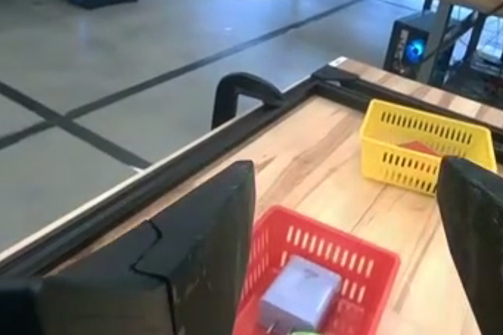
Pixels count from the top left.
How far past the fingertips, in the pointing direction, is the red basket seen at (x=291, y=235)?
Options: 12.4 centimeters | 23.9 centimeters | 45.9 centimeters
23.9 centimeters
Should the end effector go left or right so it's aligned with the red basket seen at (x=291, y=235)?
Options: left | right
left
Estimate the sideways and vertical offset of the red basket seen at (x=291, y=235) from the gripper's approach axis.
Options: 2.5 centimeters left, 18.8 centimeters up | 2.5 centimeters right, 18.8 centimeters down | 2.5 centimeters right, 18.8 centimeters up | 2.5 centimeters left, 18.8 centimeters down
2.5 centimeters left, 18.8 centimeters down
